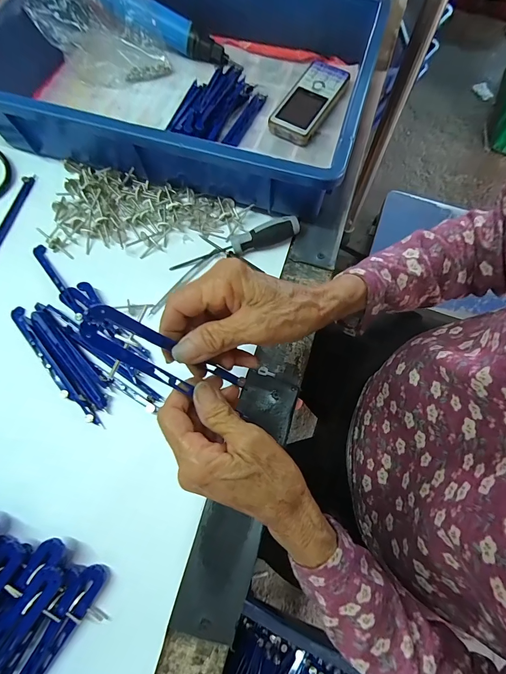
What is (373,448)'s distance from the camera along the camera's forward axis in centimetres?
28.6

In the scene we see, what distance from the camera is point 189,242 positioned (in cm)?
37.9

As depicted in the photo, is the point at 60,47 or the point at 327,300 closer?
the point at 327,300

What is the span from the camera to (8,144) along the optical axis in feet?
1.434

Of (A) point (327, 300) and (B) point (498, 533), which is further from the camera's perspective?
(A) point (327, 300)

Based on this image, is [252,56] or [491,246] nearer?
[491,246]

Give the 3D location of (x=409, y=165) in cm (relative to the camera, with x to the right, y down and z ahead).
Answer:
(66.3, -70.7, 136.9)

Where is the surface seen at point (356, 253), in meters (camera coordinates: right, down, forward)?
(0.363, -0.281, 1.107)

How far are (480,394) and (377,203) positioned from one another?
1305 millimetres

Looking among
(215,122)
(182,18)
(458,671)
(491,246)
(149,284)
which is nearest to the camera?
(458,671)

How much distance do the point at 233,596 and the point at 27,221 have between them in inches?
17.32

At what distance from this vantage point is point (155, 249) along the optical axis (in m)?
0.376

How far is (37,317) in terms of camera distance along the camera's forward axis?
325 millimetres

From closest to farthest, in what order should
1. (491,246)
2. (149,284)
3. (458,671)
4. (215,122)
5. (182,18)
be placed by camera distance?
(458,671) < (491,246) < (149,284) < (215,122) < (182,18)

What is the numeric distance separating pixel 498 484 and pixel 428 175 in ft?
4.962

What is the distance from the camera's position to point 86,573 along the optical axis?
24.1 cm

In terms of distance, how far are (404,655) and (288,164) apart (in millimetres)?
385

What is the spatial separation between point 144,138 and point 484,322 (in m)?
0.363

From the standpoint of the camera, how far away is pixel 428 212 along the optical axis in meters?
1.077

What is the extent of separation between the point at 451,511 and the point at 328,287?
0.550 feet

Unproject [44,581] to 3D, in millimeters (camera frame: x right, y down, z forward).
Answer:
(-157, 186, 229)

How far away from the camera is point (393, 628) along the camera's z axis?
17.8 cm

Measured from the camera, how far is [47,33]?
44.4 cm
